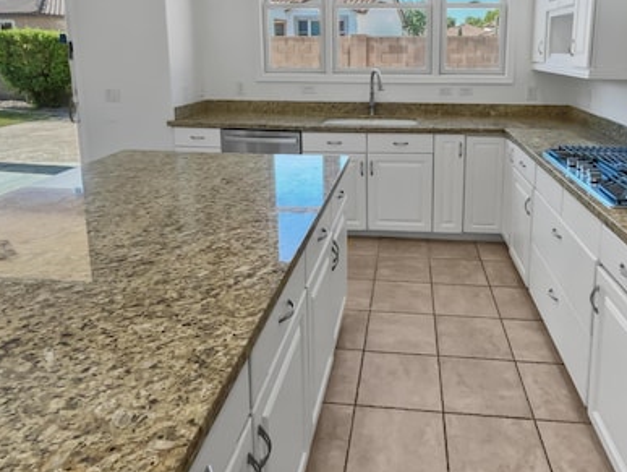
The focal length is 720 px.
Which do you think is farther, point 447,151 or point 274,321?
point 447,151

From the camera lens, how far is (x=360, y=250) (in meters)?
5.16

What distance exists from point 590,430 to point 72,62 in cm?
451

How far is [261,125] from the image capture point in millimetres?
5211

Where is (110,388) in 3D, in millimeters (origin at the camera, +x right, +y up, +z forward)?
(-310, -233, 1065)

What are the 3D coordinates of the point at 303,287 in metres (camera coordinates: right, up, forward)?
(-0.03, -0.15, 2.07)

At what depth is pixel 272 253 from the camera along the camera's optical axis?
179 centimetres

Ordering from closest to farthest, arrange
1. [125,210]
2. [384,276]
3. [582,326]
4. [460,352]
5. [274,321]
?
[274,321] < [125,210] < [582,326] < [460,352] < [384,276]

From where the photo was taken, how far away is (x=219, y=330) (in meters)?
1.30

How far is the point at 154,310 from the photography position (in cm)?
140

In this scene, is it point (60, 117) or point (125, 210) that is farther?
point (60, 117)

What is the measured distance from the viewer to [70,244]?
1.88m

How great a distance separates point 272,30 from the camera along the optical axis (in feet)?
19.2

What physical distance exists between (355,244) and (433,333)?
5.74 feet

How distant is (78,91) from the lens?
18.1ft

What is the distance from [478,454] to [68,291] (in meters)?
1.67

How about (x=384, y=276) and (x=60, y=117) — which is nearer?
(x=384, y=276)

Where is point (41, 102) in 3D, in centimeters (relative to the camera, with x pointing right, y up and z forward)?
(-235, 114, 612)

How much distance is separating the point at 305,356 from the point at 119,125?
3.82m

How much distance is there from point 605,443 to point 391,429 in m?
0.74

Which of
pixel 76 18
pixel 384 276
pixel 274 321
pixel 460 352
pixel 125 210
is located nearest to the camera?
pixel 274 321

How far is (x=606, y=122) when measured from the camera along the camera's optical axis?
448 cm

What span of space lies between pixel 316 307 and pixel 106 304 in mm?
1062
